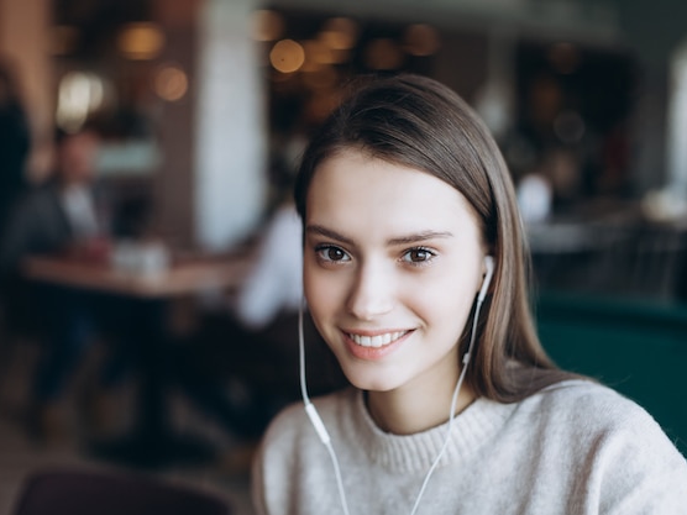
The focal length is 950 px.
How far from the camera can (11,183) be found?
21.8ft

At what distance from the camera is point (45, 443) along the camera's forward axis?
457cm

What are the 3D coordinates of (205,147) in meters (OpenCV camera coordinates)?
(-1.03, -0.82, 7.11)

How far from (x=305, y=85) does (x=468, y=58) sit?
475 cm

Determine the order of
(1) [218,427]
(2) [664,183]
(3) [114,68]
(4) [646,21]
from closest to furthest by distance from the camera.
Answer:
(1) [218,427] → (4) [646,21] → (2) [664,183] → (3) [114,68]

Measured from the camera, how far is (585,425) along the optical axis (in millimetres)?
1191

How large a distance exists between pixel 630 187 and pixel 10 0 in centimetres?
638

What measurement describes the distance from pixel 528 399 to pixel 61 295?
382 cm

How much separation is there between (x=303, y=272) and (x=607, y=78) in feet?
56.7

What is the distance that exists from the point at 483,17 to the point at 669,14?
385 centimetres

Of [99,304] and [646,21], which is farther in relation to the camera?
[646,21]

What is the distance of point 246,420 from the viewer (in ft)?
14.3

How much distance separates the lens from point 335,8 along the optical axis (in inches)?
369

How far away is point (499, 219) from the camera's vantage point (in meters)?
1.24

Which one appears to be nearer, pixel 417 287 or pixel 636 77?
pixel 417 287

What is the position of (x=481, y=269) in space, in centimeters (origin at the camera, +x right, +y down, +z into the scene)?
(18, 2, 126)

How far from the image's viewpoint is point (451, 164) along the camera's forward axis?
1.19m

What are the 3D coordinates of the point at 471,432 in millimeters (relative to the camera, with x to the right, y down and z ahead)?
(171, 235, 1272)

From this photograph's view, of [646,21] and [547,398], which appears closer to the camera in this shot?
[547,398]

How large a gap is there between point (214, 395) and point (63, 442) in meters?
0.82

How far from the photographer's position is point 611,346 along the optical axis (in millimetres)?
1992

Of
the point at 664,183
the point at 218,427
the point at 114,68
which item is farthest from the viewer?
the point at 114,68

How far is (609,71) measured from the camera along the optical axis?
17310mm
